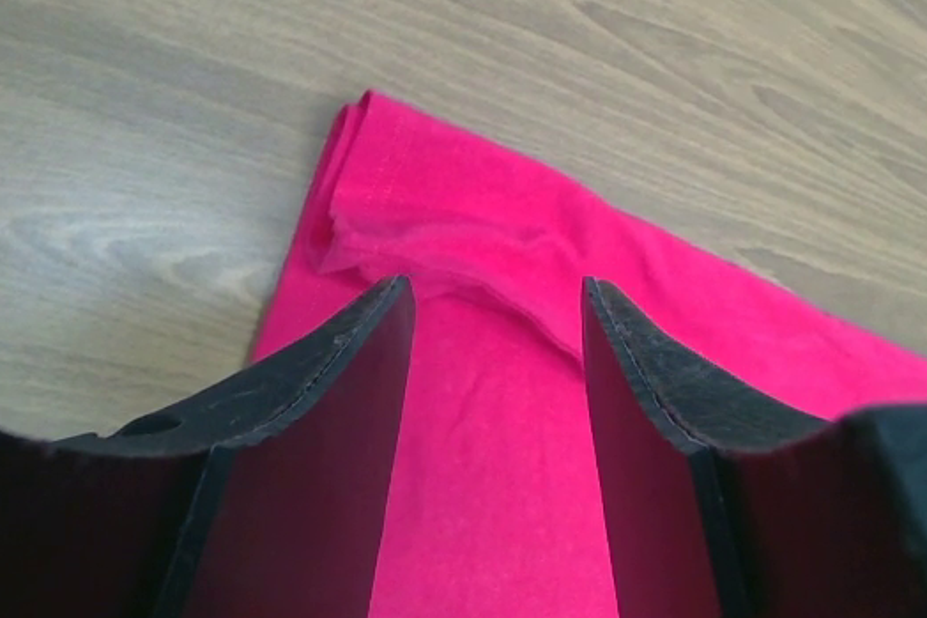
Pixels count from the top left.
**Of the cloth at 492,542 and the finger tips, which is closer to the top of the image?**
The finger tips

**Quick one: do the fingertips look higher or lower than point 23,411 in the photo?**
Higher

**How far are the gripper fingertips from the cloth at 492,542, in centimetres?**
About 18 cm

